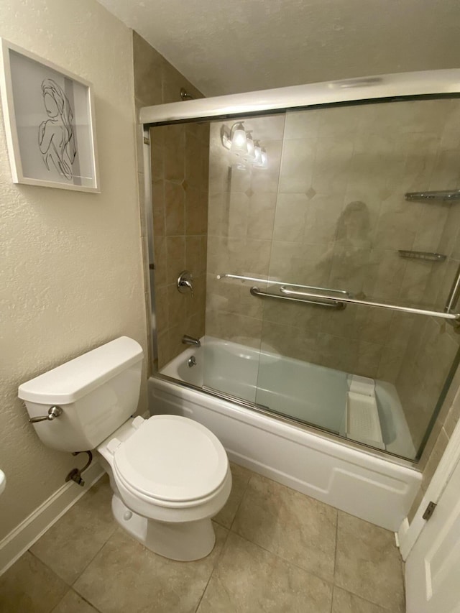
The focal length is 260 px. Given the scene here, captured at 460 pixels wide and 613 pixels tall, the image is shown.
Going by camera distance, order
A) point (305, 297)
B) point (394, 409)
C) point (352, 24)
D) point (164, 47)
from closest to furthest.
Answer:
point (352, 24)
point (164, 47)
point (394, 409)
point (305, 297)

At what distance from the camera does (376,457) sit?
43.8 inches

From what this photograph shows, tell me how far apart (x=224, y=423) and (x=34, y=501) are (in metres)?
0.86

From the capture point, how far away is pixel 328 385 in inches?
66.6

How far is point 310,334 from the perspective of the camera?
180 cm

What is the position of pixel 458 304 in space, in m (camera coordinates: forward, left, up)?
(1.01, -0.89, 0.01)

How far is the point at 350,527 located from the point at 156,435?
97 cm

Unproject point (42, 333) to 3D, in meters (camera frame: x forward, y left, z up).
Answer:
(0.96, 0.70, -0.10)

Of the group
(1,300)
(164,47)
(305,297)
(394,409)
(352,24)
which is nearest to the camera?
(1,300)

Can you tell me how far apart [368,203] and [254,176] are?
0.74 metres

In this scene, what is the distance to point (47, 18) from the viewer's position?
0.80 m

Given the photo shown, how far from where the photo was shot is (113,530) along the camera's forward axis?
1118 mm

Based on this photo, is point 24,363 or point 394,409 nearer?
point 24,363

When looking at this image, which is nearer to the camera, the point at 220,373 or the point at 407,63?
the point at 407,63

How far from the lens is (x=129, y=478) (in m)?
0.90

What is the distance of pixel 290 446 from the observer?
4.14 ft

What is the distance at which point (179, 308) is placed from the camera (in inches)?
69.6

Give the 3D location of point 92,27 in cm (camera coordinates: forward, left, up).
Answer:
(93, 50, 101)

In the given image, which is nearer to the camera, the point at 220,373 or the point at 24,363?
the point at 24,363

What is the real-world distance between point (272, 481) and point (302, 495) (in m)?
0.16

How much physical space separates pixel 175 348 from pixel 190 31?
1605mm

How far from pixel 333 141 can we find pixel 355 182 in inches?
10.2

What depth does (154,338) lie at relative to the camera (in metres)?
1.57
